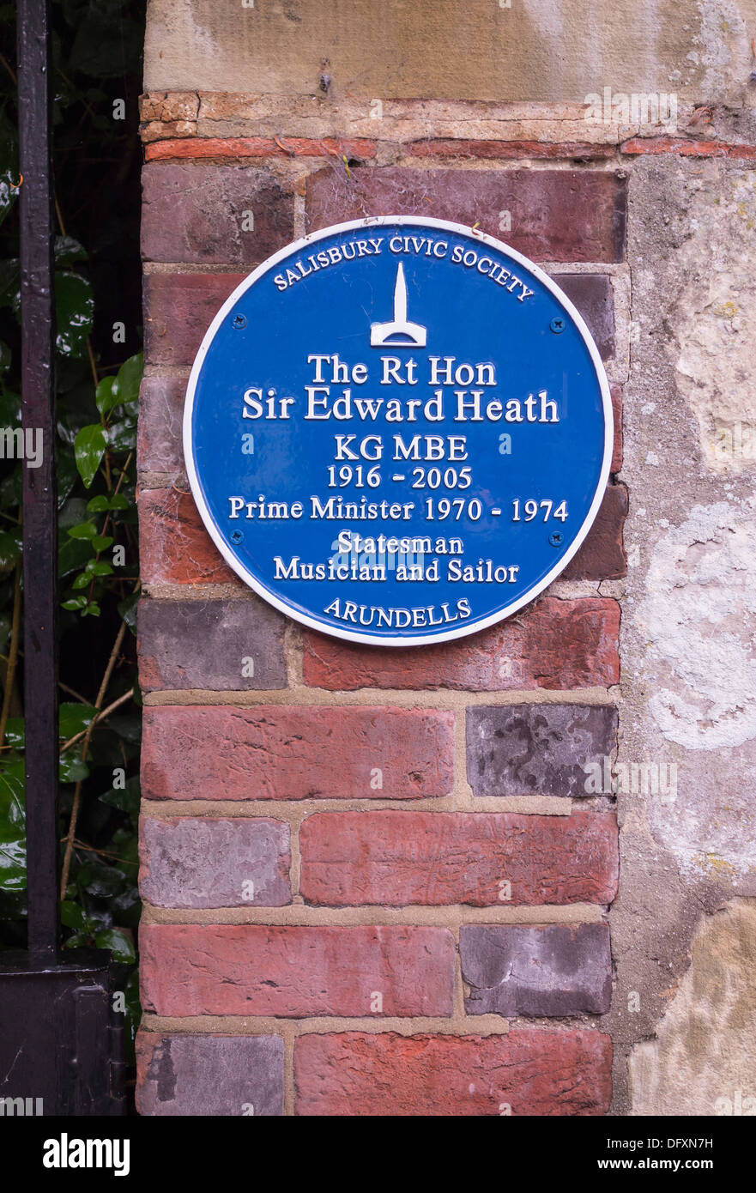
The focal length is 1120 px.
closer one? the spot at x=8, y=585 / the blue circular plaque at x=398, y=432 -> The blue circular plaque at x=398, y=432 is nearer.
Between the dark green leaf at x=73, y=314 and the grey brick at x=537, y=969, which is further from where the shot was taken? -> The dark green leaf is deeper.
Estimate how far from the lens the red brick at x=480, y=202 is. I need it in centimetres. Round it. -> Depth: 77 centimetres.
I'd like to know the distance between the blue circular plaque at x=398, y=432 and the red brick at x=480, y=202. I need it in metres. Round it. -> Close to 0.17 metres.
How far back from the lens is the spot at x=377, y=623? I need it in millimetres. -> Maybe 767 millimetres.
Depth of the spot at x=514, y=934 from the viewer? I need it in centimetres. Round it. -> Roughly 78 centimetres.
